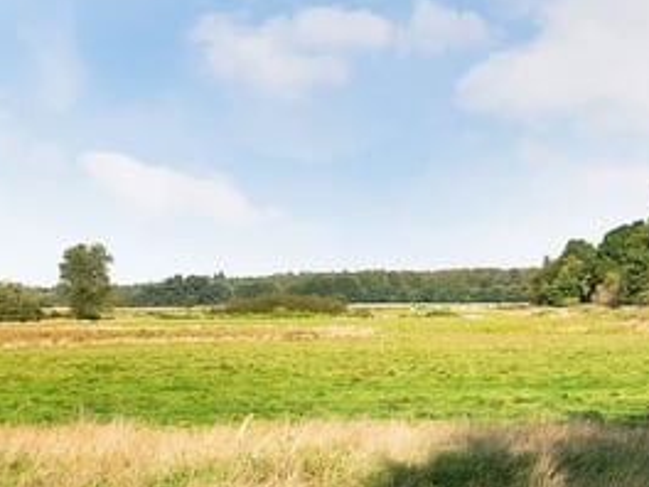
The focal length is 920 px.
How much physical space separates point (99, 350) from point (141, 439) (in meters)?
51.7

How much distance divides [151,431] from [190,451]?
229 cm

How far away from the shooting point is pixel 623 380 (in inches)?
1466

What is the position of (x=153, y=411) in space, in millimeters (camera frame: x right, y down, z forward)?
(-5345, 5346, 29004)

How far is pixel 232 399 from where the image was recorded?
106 ft

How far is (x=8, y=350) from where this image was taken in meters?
67.6

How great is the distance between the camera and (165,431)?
1600cm

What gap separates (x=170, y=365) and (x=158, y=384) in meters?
11.3

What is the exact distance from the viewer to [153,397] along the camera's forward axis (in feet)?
111

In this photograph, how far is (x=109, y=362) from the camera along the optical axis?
52.1 metres

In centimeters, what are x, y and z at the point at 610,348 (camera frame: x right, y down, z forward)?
(1830, 676, 5789)

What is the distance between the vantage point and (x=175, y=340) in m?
77.6

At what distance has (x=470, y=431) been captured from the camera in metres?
14.9

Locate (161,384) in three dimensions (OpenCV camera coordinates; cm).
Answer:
(-686, 603, 3891)

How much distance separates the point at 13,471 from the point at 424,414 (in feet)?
54.4

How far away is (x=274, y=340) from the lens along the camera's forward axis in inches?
3074
